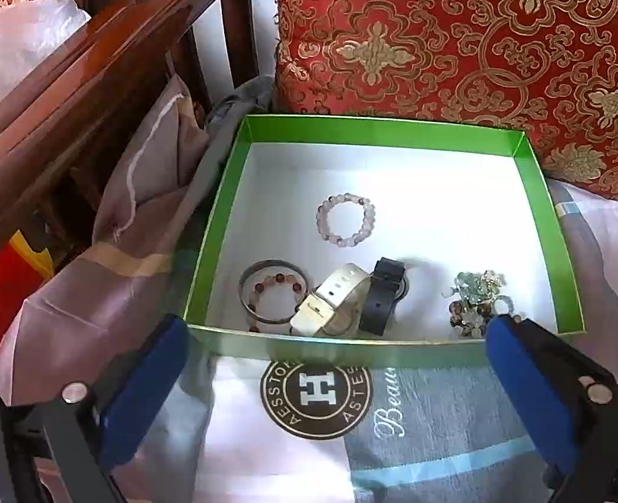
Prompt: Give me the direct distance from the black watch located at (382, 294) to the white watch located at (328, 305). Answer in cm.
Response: 3.7 centimeters.

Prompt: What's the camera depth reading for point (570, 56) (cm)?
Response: 20.5 centimeters.

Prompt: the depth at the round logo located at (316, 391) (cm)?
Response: 26.5 centimeters.

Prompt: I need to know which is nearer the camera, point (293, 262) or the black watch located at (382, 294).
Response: The black watch located at (382, 294).

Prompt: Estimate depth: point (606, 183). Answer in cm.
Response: 30.5 centimeters.

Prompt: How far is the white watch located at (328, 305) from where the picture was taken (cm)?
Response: 24.0 centimeters.

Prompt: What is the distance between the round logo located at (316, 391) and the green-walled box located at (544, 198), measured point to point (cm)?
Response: 24.8 centimeters.

